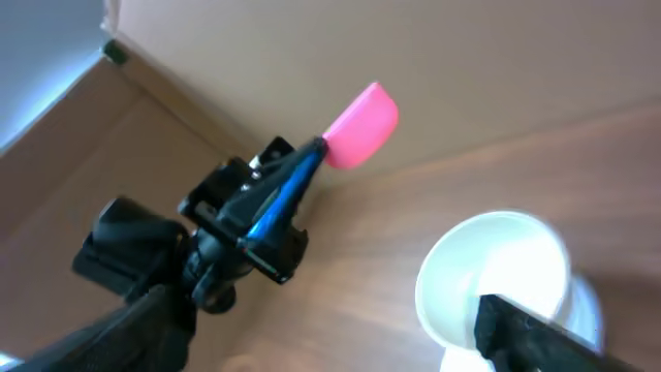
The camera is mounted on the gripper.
To bring the bowl at pixel x=496, y=274 to the middle of the view, should the image content be dragged left or right?
left
To tow the bowl at pixel x=496, y=274 toward the nearer side edge of the picture, do you pull it right?
yes
